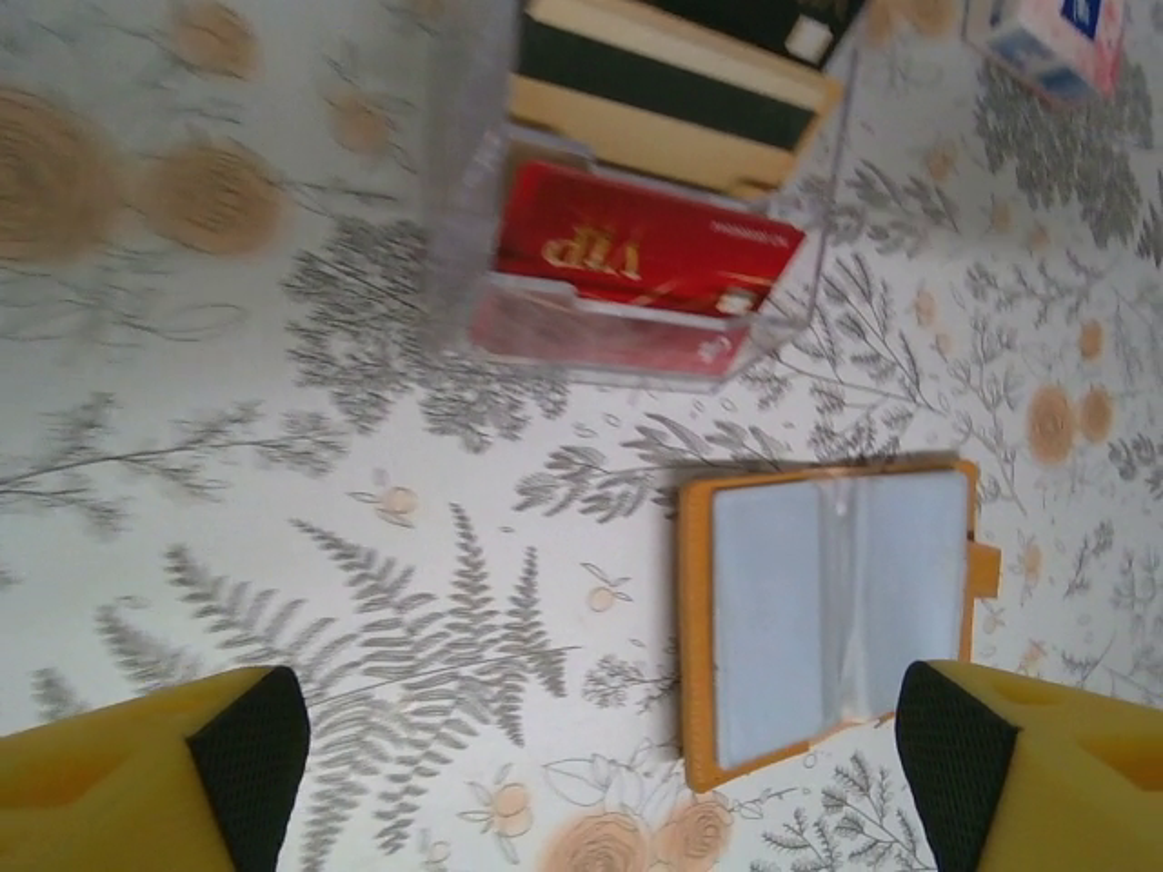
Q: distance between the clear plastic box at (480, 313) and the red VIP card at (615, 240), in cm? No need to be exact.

4cm

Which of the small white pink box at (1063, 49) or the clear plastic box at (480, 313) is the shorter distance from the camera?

the clear plastic box

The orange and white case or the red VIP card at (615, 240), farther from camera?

the orange and white case

